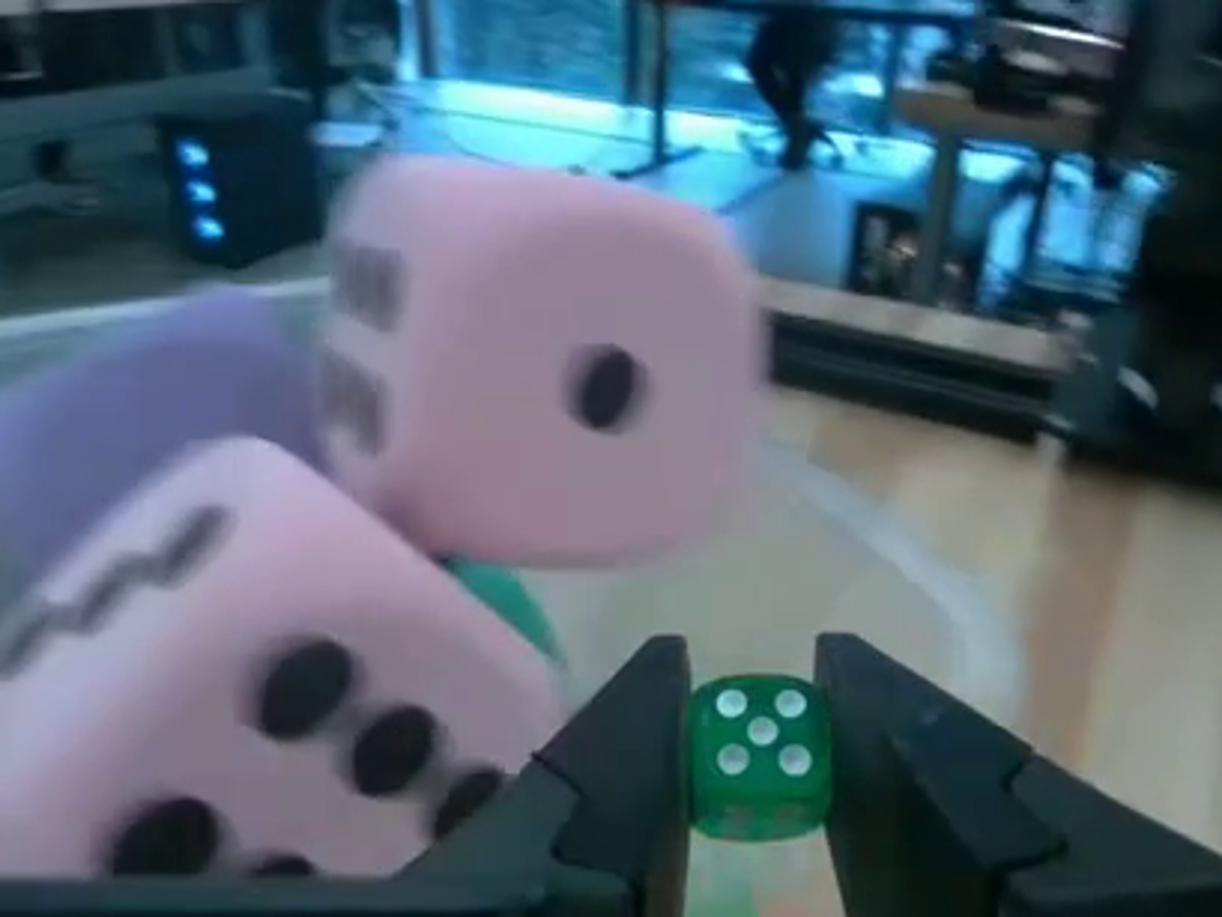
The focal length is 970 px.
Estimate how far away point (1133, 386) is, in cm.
53.3
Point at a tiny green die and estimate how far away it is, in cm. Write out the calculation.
Location: (757, 763)
Endpoints: (760, 676), (760, 840)
Size in the image = 840 − 676 = 164 px
Real size ≈ 1.6 cm
Distance = focal length × real size / size in the image = 970 × 1.6 / 164 = 9.5 cm
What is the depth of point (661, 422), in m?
0.202
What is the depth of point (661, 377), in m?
0.200
